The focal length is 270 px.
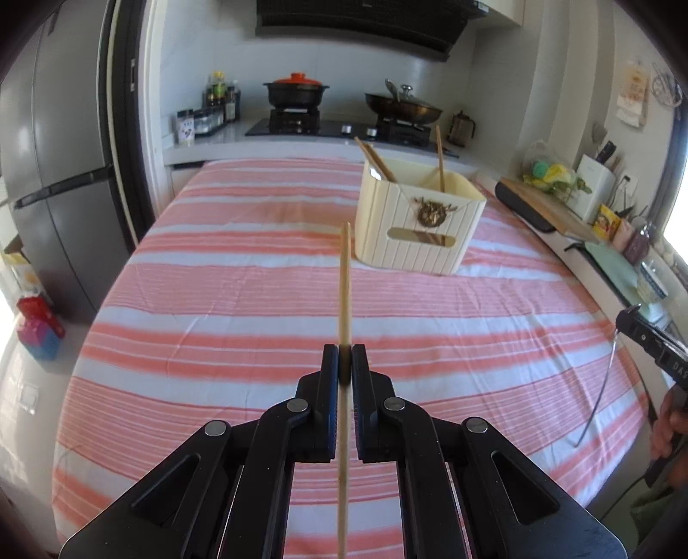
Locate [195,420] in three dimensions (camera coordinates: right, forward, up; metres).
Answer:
(-0.126, 0.182, -0.117)

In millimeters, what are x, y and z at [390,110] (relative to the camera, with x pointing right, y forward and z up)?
(177, 811, 636)

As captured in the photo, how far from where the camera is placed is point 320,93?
0.797m

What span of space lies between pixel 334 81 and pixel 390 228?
109.6 centimetres

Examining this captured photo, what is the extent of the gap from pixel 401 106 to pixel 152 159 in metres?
0.830

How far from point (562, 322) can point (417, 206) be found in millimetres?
321

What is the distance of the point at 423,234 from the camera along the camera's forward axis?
0.331 metres

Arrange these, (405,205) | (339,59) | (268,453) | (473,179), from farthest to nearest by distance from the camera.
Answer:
1. (339,59)
2. (473,179)
3. (405,205)
4. (268,453)

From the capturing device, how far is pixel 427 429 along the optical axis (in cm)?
6.0

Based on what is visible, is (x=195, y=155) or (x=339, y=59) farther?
(x=339, y=59)

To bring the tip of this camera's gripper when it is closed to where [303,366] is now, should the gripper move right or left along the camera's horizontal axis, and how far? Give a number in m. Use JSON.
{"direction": "left", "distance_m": 0.036}

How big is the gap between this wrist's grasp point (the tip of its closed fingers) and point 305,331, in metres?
0.148

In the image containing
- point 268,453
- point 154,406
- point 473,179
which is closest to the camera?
point 268,453

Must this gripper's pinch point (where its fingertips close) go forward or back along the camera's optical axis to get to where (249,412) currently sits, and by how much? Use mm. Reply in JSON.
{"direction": "forward", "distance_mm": 67}

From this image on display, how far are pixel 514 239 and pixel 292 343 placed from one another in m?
0.538

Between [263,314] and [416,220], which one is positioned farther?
[416,220]

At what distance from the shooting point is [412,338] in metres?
0.282

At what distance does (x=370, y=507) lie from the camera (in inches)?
5.85

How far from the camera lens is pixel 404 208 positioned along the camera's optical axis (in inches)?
12.07

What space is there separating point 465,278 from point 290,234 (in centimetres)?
27.6

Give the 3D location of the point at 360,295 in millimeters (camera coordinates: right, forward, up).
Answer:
(23, 322, -13)

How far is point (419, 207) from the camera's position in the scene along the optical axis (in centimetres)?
30.3

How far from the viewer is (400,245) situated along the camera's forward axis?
344 mm

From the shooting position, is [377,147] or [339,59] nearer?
[377,147]

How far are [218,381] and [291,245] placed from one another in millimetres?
223

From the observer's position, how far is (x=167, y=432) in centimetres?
16.5

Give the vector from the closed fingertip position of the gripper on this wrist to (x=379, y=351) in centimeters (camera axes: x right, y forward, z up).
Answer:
(3.9, 13.5, -3.4)
